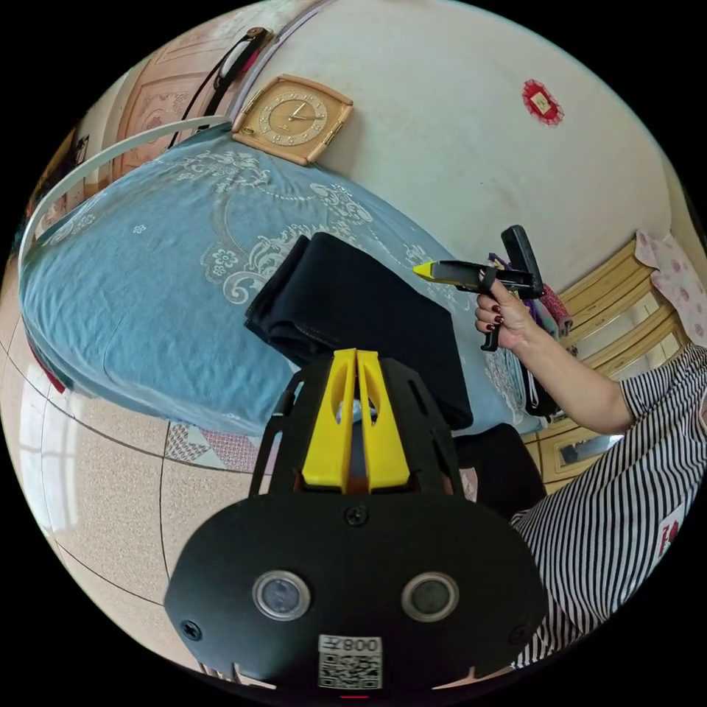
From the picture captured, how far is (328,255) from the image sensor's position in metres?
0.362

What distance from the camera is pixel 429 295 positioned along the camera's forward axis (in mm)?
709

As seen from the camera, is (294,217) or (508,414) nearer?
(294,217)

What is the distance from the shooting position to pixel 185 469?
1.940 feet

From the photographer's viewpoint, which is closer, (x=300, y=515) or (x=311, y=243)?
(x=300, y=515)

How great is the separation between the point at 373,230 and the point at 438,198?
66.3 centimetres

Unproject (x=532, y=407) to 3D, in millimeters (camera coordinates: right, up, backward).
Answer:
(867, -229, -779)

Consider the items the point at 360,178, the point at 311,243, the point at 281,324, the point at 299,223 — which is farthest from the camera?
the point at 360,178

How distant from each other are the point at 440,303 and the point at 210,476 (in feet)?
3.782

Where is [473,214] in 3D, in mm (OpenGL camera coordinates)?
(739, 919, -988)

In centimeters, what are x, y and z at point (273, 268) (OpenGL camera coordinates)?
(-16.2, 18.1, -36.6)

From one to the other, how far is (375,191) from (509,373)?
1.240 m

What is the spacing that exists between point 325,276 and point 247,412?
0.251m

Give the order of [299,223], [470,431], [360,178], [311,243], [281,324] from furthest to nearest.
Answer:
[360,178], [470,431], [299,223], [311,243], [281,324]

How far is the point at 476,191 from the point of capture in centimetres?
85.1

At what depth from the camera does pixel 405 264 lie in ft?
2.336

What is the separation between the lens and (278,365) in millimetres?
295

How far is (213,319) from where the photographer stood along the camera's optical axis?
10.27 inches

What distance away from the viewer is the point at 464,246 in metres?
1.197

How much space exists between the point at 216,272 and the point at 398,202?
3.758 feet

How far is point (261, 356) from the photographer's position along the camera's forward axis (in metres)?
0.285

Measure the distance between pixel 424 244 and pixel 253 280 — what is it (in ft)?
3.154
